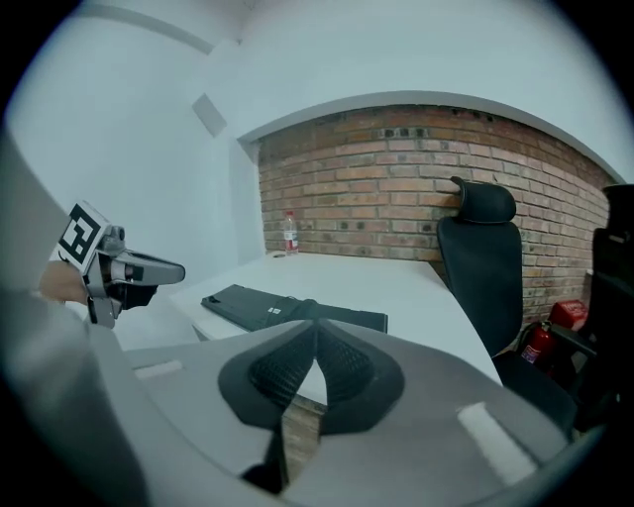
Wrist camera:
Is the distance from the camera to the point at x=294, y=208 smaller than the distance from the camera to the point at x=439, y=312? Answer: No.
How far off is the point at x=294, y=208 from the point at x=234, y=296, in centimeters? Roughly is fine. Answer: Approximately 54 cm.
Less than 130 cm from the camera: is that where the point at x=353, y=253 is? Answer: Yes.
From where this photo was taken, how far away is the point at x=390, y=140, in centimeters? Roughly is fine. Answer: Approximately 52 cm.
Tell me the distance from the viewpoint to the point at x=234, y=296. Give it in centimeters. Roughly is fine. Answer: Approximately 36 cm.
